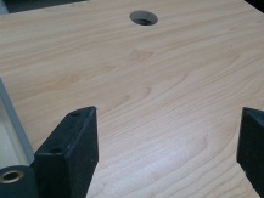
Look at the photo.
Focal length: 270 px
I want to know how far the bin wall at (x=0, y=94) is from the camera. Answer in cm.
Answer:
20.2 cm
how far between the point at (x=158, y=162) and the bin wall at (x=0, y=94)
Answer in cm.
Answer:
16.2 cm
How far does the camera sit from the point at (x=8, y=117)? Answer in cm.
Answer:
21.0 cm
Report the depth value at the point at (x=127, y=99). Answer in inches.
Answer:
13.1 in
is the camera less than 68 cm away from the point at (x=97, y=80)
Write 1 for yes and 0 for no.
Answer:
1
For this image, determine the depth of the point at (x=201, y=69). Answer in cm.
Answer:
38.8 cm
